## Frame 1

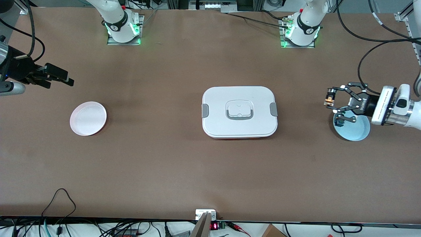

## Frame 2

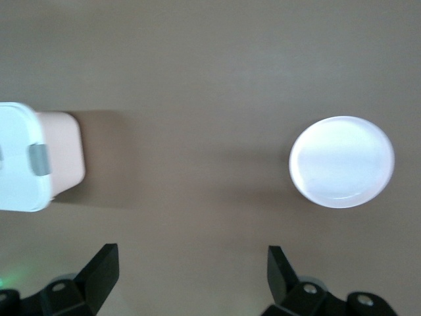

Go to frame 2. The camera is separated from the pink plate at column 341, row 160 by 0.51 meters.
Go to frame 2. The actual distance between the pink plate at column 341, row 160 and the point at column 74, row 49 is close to 0.67 meters.
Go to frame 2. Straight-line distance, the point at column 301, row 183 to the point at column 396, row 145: 0.19 meters.
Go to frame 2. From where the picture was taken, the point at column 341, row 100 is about 0.49 meters away.
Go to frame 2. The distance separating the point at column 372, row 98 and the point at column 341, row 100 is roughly 0.05 meters.
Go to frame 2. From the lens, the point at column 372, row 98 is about 0.48 meters away.
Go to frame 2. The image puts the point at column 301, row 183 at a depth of 0.53 meters.
